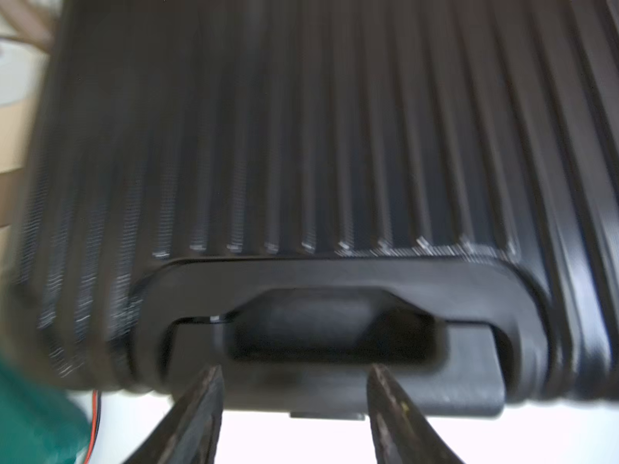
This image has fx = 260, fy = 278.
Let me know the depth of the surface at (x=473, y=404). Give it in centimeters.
12.3 centimeters
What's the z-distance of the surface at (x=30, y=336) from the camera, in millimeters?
133 millimeters
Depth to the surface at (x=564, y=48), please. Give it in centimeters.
15.8 centimeters
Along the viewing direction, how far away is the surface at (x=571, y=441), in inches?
11.8 inches
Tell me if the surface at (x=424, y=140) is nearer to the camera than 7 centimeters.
no
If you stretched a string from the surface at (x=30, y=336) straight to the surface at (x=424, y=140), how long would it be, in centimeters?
23.8 centimeters
